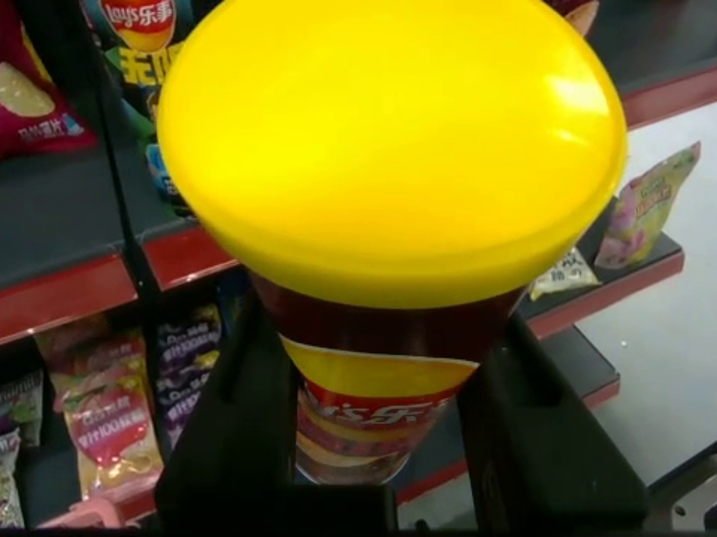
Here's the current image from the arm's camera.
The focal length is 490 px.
| the chip can at pixel column 387, row 149 ↔ the point at column 230, row 422 distance | 4.6 cm |
| the point at column 332, row 99 ↔ the point at column 692, row 409 distance | 162.6 cm |
| the point at column 11, row 436 ↔ the point at column 599, row 360 distance | 122.8 cm |
| the point at column 205, row 425 ↔ the point at column 560, row 424 distance | 5.3 cm |
